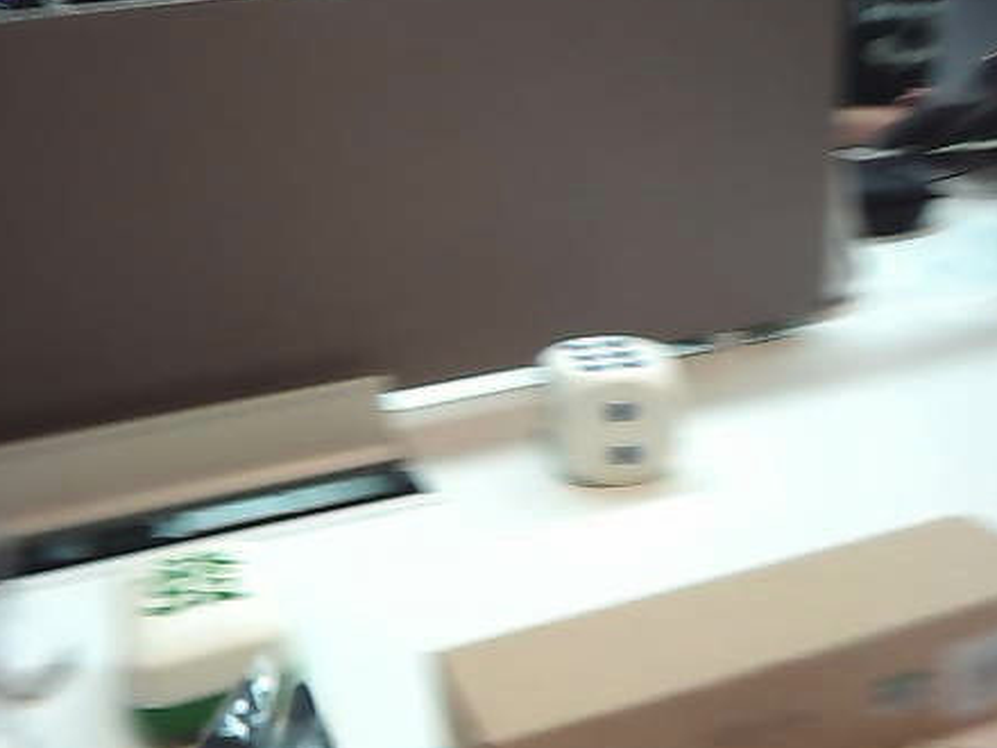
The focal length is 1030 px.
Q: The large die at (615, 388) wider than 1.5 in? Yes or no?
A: yes
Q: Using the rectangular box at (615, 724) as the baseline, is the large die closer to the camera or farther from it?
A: farther
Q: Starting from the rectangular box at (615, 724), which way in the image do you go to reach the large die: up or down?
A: up
